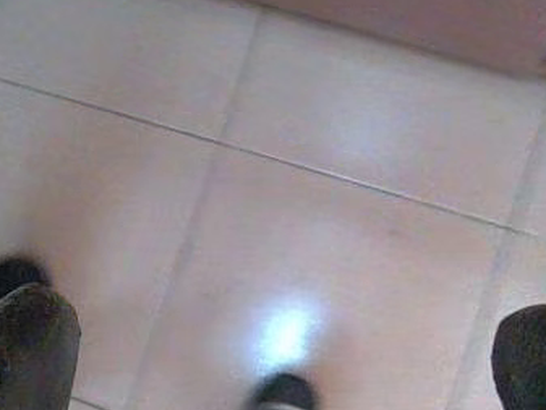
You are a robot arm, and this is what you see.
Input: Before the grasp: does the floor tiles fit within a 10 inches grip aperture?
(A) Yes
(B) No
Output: A
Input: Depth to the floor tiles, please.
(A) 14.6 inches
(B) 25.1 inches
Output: B
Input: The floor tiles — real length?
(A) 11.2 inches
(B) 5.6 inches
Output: A
